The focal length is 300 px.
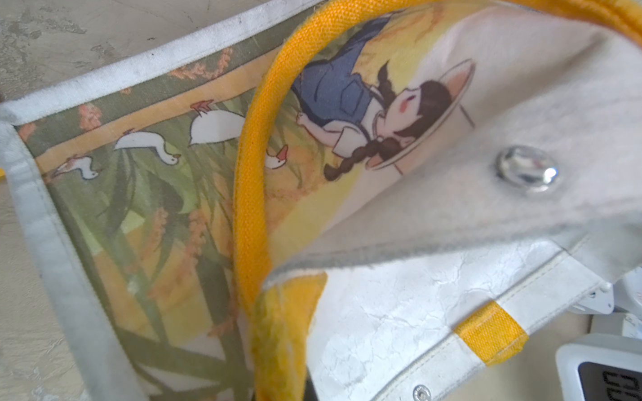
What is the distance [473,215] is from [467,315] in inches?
8.92

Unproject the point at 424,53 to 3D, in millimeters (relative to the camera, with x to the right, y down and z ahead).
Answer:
(43, -58, 135)

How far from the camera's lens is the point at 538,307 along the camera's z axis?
0.256m

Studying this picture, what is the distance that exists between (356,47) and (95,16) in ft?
0.908

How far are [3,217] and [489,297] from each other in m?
0.384

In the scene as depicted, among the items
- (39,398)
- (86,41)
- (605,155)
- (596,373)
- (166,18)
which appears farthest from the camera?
(166,18)

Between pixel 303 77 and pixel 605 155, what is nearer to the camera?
pixel 605 155

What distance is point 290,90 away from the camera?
193 millimetres

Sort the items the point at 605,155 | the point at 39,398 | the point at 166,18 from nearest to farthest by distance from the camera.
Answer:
1. the point at 605,155
2. the point at 39,398
3. the point at 166,18

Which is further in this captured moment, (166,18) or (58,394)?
(166,18)

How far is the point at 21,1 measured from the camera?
25.9 centimetres

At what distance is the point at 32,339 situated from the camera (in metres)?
0.188

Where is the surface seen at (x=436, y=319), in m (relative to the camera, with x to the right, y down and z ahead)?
(0.088, 0.088, 0.243)

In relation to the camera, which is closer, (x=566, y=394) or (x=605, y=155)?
(x=605, y=155)

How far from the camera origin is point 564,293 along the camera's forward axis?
25.6cm

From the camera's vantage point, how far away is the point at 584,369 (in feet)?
0.783

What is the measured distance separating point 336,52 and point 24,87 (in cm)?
26.8

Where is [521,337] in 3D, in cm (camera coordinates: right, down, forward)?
(15.6, 10.1, 25.2)

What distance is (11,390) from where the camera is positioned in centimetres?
17.6

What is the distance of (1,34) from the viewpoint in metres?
0.244

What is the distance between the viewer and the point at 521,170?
0.062 m

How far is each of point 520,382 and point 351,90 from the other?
1.028 ft
